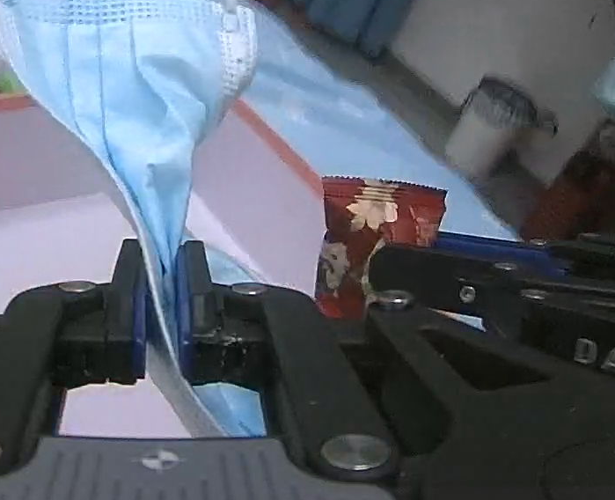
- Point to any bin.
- (490, 123)
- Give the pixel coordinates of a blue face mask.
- (128, 70)
